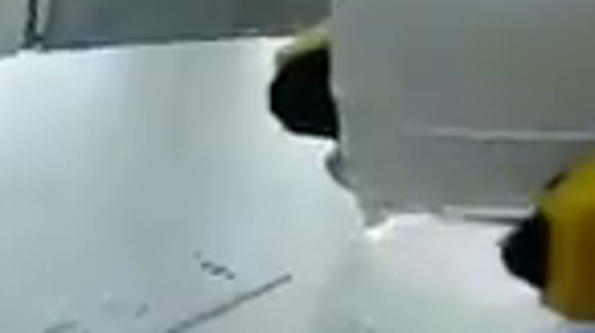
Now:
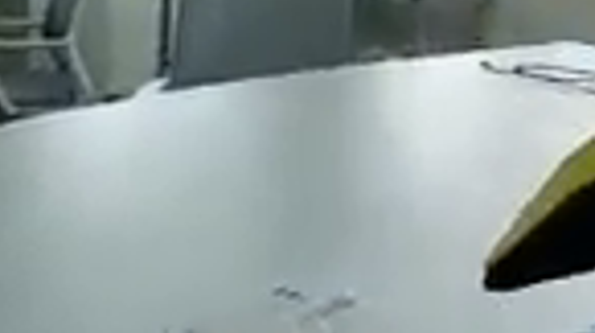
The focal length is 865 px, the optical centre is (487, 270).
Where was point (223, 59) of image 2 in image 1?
[98, 30]
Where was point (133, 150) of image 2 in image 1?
[19, 107]
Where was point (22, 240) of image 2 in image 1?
out of view
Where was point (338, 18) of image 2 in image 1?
out of view
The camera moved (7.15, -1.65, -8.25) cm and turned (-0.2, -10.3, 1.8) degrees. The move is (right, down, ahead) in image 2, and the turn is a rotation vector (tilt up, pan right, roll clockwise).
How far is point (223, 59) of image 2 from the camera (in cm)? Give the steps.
Match in image 1: (98, 30)
Lens distortion: too large to triangulate
Depth: about 225.2 cm
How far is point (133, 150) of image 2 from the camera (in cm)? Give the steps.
Match in image 1: (19, 107)
Lens distortion: too large to triangulate
Depth: about 89.4 cm
